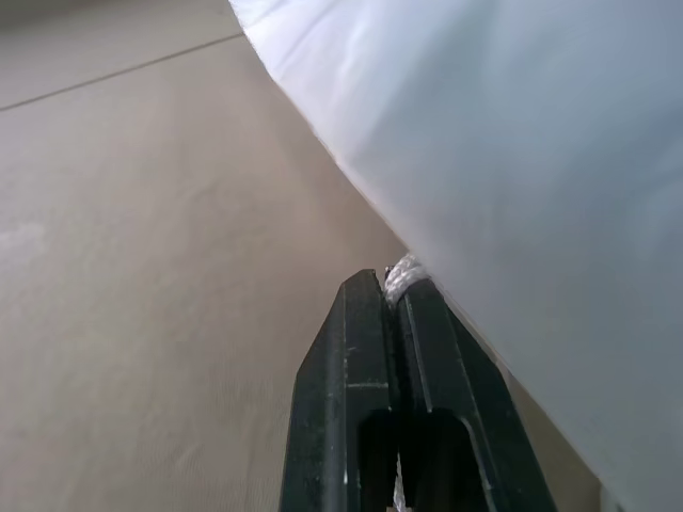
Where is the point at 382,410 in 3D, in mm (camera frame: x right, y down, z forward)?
(6, 21, 57)

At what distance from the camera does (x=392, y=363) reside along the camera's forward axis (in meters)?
0.066

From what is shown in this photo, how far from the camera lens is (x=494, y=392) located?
6.1cm

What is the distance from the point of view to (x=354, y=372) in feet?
0.205

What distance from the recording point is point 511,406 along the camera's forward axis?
0.061 meters

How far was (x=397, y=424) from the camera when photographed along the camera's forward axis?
2.36 inches

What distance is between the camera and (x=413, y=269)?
84 millimetres

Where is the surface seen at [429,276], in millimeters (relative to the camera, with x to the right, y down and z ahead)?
(17, 4, 82)

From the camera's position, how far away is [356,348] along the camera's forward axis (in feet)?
0.218

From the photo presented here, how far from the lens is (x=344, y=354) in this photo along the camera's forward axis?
0.066m

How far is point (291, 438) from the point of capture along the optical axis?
5.9 cm
